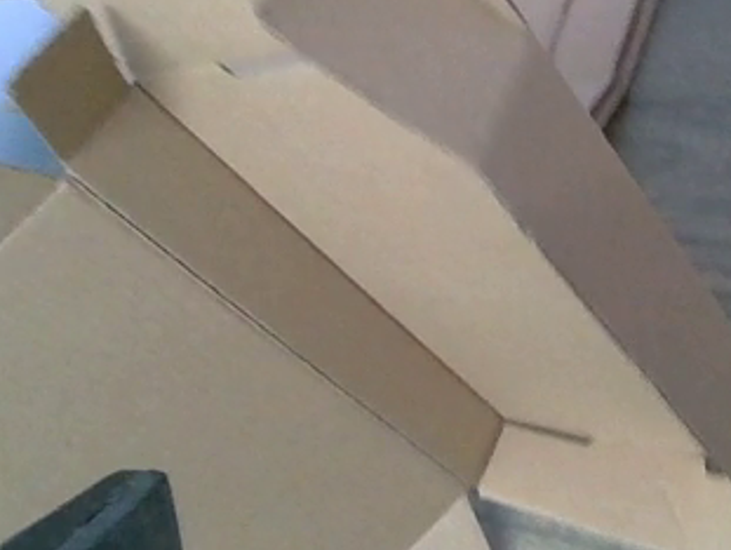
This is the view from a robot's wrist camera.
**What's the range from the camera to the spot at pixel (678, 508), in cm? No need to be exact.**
30 centimeters

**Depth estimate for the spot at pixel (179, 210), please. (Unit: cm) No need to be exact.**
26 centimeters

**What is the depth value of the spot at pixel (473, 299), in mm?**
271 millimeters

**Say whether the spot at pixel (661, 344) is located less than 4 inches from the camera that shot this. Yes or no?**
no

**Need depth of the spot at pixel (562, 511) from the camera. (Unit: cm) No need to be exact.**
32 centimeters

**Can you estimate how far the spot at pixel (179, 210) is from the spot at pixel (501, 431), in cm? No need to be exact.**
16 centimeters

